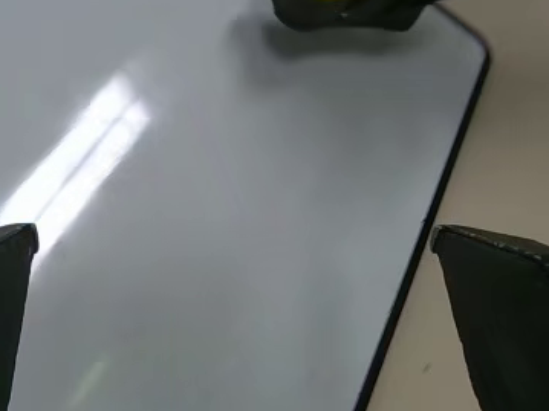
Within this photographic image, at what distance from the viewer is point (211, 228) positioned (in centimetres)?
21.6

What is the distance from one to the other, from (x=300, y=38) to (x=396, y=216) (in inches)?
3.46

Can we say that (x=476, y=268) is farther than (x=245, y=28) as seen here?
No

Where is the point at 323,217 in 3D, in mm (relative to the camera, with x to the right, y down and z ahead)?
(18, 5, 239)

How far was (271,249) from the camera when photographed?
22.4 centimetres

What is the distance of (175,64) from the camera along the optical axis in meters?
0.235

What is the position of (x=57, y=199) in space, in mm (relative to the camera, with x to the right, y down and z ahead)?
(-72, -2, 194)

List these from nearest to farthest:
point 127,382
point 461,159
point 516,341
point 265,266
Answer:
point 516,341, point 127,382, point 265,266, point 461,159

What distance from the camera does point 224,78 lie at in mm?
243

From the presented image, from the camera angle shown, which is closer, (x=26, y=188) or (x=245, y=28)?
(x=26, y=188)

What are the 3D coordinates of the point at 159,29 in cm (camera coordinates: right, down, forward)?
(-4.6, -7.1, 23.8)

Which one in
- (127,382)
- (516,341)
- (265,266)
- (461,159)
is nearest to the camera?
(516,341)

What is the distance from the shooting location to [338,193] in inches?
9.74

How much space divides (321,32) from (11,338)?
0.222 metres

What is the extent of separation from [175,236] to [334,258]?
63mm

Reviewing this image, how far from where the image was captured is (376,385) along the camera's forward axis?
0.724 feet

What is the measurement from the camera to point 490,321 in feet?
0.307

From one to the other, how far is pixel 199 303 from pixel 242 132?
0.236 ft

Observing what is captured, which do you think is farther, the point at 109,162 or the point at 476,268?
the point at 109,162

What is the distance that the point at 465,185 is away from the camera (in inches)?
10.80

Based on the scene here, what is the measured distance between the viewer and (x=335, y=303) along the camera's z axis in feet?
0.746

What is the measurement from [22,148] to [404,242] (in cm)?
15.2

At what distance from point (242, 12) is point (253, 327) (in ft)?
0.446
